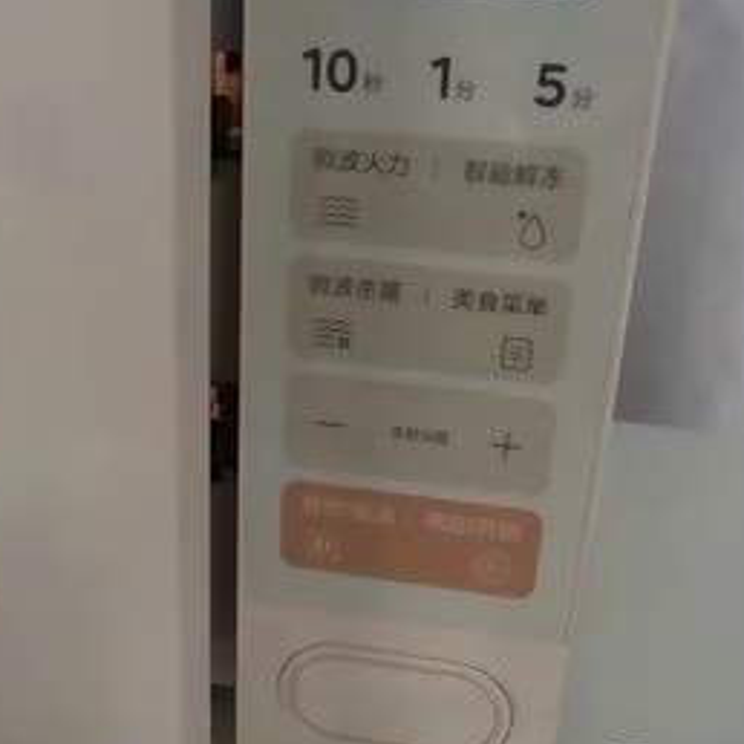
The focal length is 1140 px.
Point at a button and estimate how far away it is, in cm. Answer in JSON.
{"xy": [387, 699], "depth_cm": 28.1}
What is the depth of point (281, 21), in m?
0.221
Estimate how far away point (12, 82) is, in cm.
20.2
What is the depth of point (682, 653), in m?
0.379
